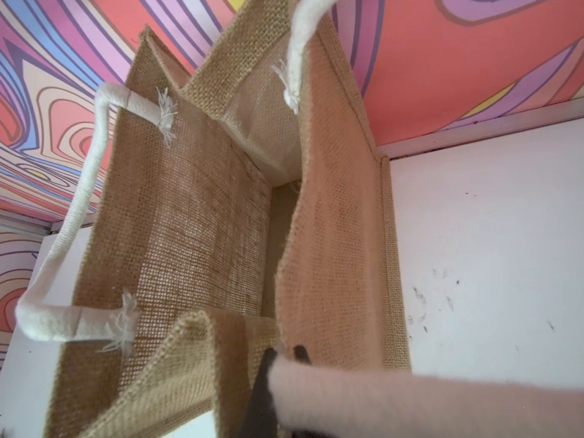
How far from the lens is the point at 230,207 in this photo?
0.842 feet

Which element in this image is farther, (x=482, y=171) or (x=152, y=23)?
(x=482, y=171)

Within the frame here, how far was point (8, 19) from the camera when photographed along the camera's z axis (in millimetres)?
218

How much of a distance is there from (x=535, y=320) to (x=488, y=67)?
228 millimetres

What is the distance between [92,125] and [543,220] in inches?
21.32

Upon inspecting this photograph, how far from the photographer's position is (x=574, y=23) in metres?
0.220

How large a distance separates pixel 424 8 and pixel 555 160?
21.4cm

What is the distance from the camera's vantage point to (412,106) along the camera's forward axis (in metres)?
0.305

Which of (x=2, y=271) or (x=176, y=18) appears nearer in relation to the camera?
(x=176, y=18)

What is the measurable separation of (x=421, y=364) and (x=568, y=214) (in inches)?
7.94

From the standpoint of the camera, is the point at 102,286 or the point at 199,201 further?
the point at 199,201

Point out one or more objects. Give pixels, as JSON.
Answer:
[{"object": "rope handle", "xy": [58, 241]}]

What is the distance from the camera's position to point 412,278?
0.287 meters

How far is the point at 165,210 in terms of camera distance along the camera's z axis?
0.195 metres

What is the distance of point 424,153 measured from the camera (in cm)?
33.7

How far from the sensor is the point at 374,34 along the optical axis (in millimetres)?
235

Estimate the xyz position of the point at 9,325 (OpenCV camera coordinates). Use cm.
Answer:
(-66.9, 23.6, 58.7)

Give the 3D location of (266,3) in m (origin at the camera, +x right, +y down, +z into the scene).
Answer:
(-0.015, -0.118, 0.149)
